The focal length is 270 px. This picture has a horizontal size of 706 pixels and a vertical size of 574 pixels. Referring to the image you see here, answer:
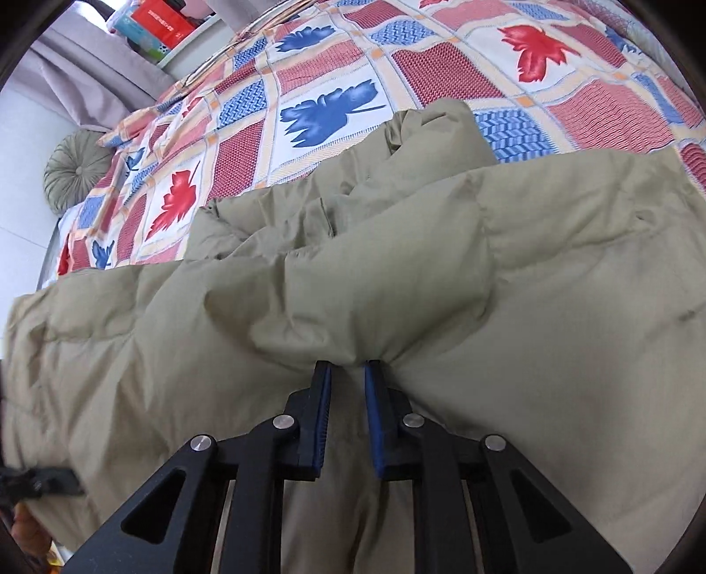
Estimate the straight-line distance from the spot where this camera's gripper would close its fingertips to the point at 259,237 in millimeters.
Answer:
109

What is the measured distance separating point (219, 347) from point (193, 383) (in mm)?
24

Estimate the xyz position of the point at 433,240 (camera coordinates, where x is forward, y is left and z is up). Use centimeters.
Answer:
(10.3, -3.5, 2.5)

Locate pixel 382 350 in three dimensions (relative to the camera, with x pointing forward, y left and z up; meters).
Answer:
(0.115, -0.016, -0.020)

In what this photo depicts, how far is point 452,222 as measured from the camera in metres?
0.103

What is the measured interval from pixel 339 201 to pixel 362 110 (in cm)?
16.8

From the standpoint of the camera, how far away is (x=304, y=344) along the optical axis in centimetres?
12.2

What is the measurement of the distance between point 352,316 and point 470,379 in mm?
55

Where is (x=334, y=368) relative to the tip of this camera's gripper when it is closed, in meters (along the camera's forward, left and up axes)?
(-0.006, 0.006, 0.006)

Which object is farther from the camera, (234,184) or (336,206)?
(234,184)

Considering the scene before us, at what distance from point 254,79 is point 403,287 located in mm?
501

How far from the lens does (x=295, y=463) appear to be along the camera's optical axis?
0.068 meters

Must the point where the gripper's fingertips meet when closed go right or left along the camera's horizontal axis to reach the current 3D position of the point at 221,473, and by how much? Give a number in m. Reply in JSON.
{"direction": "left", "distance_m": 0.037}

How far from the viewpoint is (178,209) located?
0.371 metres

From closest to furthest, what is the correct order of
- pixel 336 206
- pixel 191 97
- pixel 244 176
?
1. pixel 336 206
2. pixel 244 176
3. pixel 191 97

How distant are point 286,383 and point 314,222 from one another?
9.9 centimetres

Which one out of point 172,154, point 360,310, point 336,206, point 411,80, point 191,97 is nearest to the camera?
point 360,310

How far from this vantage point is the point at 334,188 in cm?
17.2

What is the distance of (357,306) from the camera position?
110 mm

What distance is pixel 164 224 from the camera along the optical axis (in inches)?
14.72

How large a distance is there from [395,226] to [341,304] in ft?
0.130

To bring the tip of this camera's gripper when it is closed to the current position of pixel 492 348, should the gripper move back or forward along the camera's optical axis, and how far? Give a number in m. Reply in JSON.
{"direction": "back", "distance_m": 0.032}

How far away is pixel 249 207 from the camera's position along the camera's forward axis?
0.206 m

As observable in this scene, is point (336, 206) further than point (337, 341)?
Yes

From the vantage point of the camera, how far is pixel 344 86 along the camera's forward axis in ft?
0.888

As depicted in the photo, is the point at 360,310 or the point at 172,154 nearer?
the point at 360,310

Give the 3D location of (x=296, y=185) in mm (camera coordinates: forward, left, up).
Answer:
(190, 36, 89)
